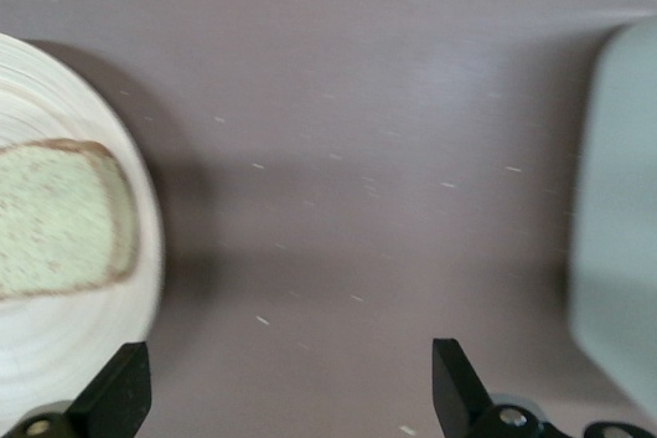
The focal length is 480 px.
Query: What's the end-effector-frame vertical offset between the gripper's line and the bread seen at (42, 210)?
Result: Up by 13 mm.
Query: how far is the plate seen at (13, 357) off the gripper centerline, left or right?
Result: Left by 227 mm.
Query: Point the gripper at the plate seen at (13, 357): going by the camera picture, up or down?
Result: Down.
